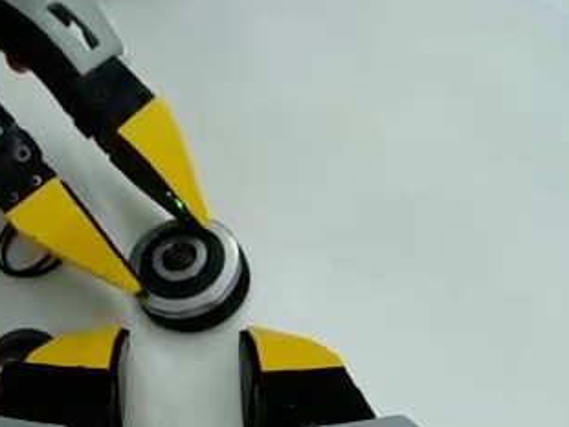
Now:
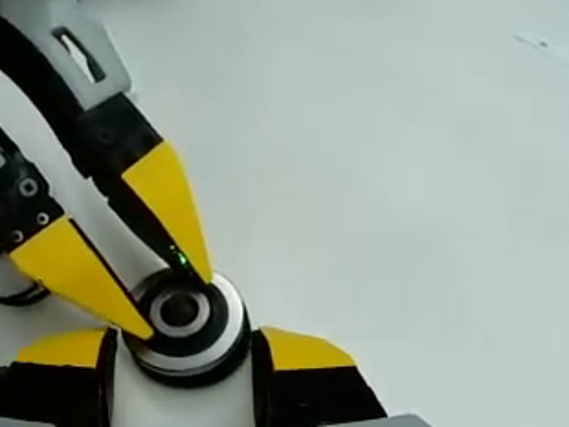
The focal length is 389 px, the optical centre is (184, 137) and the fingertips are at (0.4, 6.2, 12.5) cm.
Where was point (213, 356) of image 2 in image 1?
[212, 297]
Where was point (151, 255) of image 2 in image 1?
[150, 203]
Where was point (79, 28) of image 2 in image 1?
[73, 2]
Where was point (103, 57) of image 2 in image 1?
[96, 26]
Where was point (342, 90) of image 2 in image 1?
[325, 49]
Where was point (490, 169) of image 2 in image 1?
[477, 112]
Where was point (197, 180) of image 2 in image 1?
[190, 141]
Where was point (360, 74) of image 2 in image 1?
[343, 32]
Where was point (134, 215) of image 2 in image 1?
[132, 165]
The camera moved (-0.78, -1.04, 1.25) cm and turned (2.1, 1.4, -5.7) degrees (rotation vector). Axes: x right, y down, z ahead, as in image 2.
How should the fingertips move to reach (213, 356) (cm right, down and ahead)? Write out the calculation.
Match in image 1: (212, 297)
Lens distortion: too large to triangulate
Depth by eye: about 10.7 cm
Right of the camera: about 0.9 cm
Down from the camera: about 6.8 cm
Offset = (right, down, depth) - fingertips = (0.9, 6.8, 10.7) - (0.4, 6.2, 12.5) = (0.5, 0.6, -1.8) cm
Would closing now pinch that exact spot? yes
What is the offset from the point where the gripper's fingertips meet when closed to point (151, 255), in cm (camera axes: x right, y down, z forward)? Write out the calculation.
Match in image 1: (150, 203)
Lens distortion: too large to triangulate
Depth by eye: about 16.3 cm
Right of the camera: about -1.4 cm
Down from the camera: about 5.1 cm
Offset = (right, down, depth) - fingertips = (-1.4, 5.1, 16.3) - (0.4, 6.2, 12.5) = (-1.8, -1.1, 3.8) cm
Would closing now pinch that exact spot? no
